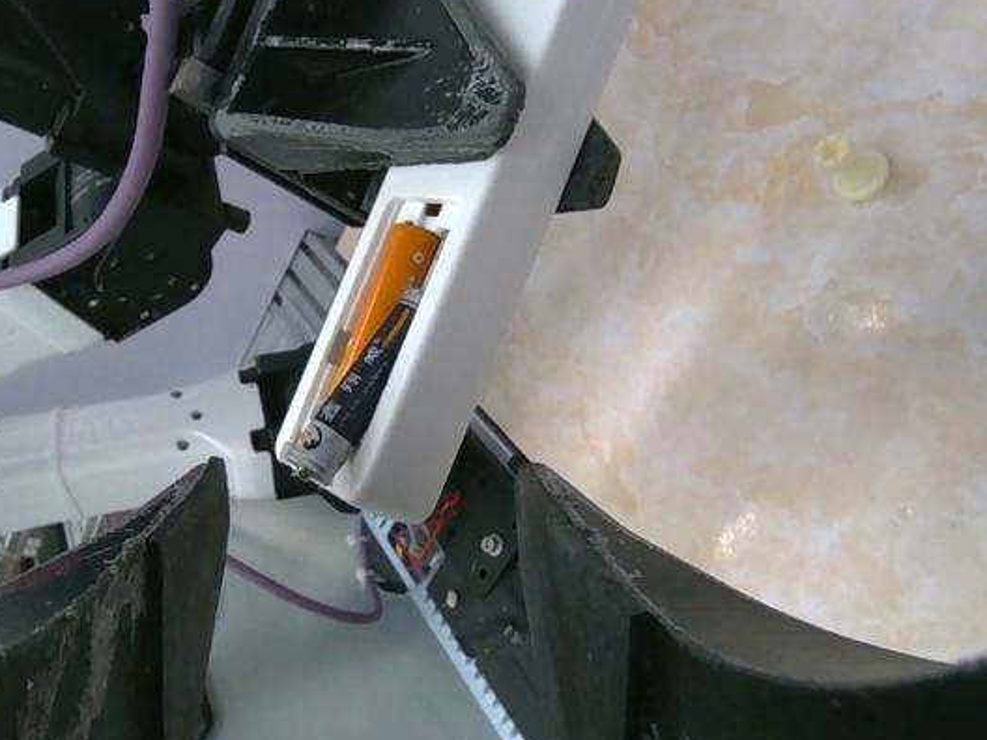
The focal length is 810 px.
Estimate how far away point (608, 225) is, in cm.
49.4
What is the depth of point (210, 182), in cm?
30.8
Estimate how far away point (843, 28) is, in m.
0.400
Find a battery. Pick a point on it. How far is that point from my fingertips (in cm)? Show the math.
Where the fingertips would meet: pixel (371, 479), depth ≈ 14.9 cm
Battery: pixel (341, 423), depth ≈ 15.5 cm
Ahead = object depth - fingertip depth = 15.5 - 14.9 = 0.6 cm
Right of the fingertips ≈ -0.6 cm
Down from the fingertips ≈ -1.0 cm
Total distance = √(ahead² + right² + down²) = √(0.6² + (-0.6)² + (-1.0)²) = 1.3 cm
